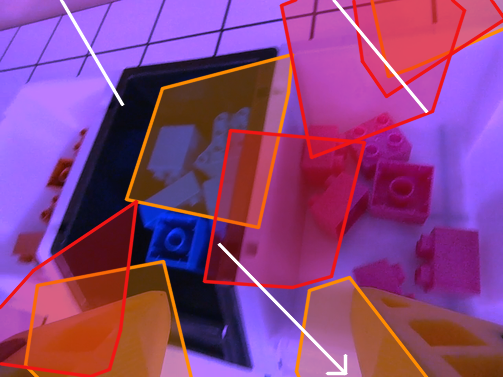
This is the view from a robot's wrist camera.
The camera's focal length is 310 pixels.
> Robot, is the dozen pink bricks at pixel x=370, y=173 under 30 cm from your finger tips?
Yes
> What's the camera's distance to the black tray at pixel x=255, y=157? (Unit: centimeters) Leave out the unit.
16.0
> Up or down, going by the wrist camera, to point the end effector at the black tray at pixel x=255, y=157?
up
